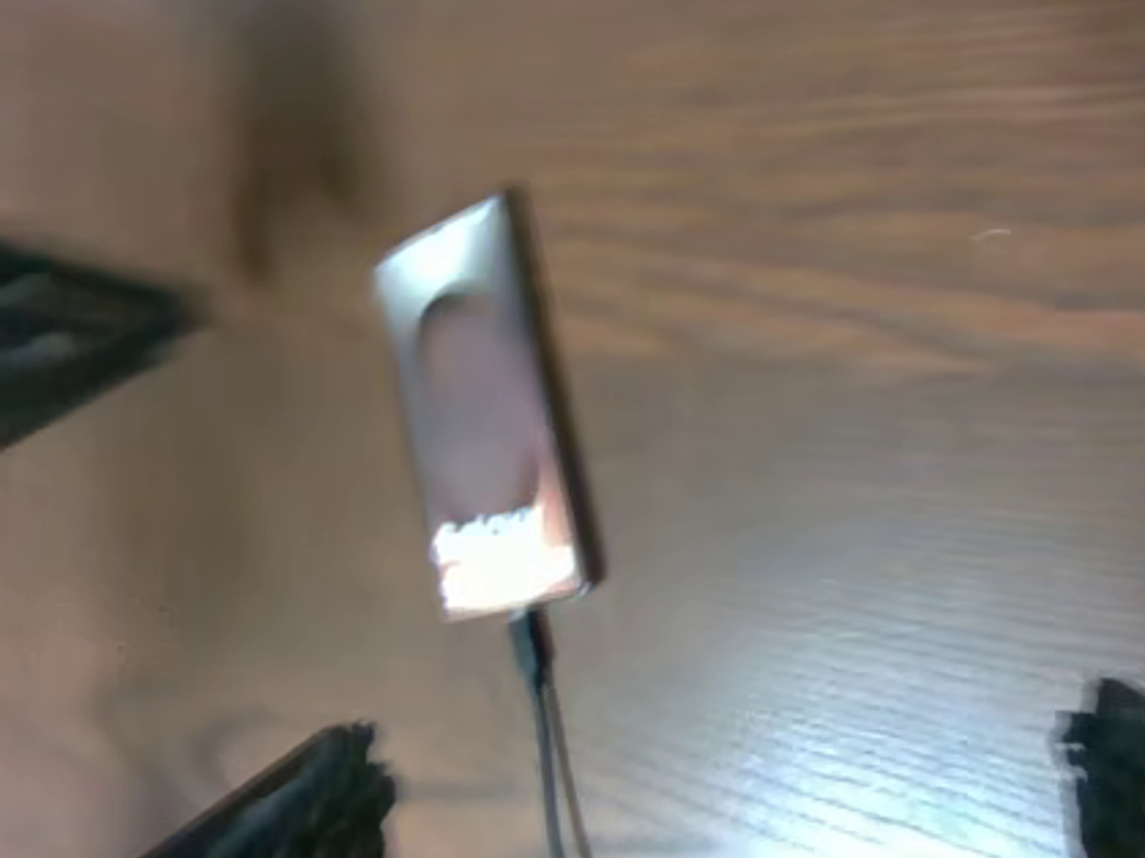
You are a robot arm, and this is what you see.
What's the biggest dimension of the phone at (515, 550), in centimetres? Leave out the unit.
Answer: 16.0
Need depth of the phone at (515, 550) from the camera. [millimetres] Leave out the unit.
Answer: 359
